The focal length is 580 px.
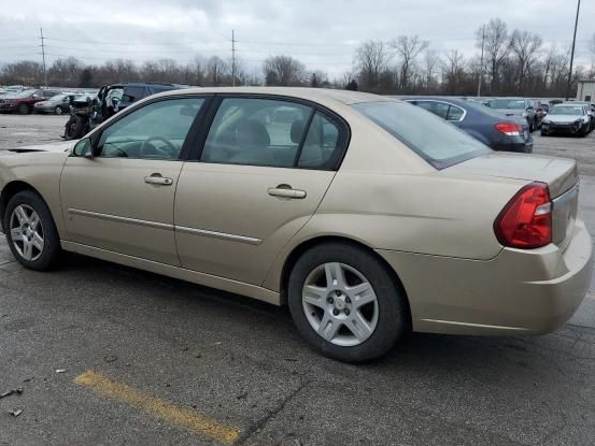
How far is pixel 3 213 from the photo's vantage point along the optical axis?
5109 millimetres

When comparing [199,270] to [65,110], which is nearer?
[199,270]

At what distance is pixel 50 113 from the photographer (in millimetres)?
36854

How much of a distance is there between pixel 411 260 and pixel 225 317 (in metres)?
1.60

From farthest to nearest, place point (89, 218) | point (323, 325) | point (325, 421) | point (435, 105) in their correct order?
point (435, 105) > point (89, 218) > point (323, 325) > point (325, 421)

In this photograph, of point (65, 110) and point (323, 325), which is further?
point (65, 110)

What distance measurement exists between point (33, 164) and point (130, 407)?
271cm

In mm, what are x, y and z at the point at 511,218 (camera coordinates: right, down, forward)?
(1045, -21, 2821)

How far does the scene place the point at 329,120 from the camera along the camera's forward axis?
3.47 m

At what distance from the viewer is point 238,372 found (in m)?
3.30

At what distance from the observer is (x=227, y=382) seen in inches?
125

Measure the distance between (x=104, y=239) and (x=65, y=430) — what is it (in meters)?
1.88

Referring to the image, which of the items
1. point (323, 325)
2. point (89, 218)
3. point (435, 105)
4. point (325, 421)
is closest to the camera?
point (325, 421)

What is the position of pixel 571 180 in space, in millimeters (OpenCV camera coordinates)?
(1631, -256, 3437)

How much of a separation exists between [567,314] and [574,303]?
77 millimetres

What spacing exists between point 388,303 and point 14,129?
969 inches

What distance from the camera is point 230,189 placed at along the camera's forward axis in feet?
11.8

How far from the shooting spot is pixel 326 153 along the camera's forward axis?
3390mm

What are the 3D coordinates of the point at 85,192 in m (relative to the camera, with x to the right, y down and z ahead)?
(-1.63, -0.23, 4.40)

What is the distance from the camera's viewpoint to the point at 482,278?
2.89m

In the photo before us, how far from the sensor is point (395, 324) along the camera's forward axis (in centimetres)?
316

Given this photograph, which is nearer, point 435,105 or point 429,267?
point 429,267

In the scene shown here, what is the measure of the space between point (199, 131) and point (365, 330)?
1.74m
